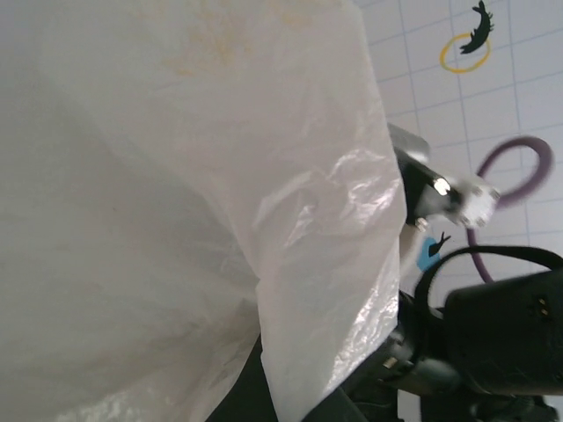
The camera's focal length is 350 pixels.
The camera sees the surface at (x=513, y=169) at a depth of 63 cm.
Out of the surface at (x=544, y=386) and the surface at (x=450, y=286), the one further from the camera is the surface at (x=450, y=286).
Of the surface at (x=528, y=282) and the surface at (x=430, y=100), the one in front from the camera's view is the surface at (x=528, y=282).
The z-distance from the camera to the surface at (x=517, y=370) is 16 cm.
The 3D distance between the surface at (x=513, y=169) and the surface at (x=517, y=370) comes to 59 cm.
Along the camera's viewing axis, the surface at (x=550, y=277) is 16 cm out.
